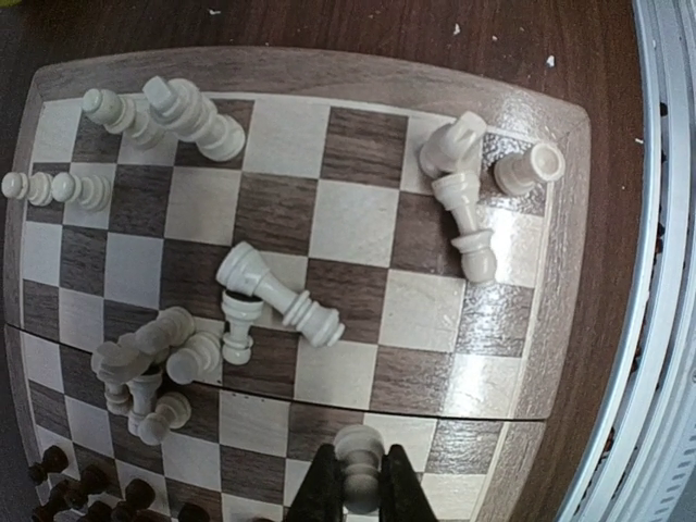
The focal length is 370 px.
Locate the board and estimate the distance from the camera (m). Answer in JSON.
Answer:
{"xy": [480, 376], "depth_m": 0.141}

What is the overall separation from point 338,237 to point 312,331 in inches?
1.42

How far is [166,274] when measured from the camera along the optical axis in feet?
0.447

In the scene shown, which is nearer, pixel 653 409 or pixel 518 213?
pixel 518 213

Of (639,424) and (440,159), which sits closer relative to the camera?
(440,159)

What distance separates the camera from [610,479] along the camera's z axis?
17.5 centimetres

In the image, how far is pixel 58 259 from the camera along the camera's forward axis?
0.135 metres

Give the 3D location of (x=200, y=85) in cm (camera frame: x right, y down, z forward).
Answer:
(-6.6, -7.8, 13.0)

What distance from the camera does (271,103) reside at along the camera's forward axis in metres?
0.132

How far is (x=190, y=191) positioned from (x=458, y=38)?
14.5 centimetres

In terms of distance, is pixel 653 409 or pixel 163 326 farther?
pixel 653 409

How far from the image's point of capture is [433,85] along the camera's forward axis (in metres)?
0.131

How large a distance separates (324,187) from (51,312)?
0.148 metres

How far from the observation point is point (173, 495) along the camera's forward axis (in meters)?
0.146

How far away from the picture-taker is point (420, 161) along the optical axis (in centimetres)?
13.3

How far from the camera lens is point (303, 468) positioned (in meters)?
0.144

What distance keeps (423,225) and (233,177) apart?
0.248 feet

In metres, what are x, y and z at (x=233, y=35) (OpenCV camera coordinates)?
(-0.063, -0.119, 0.152)
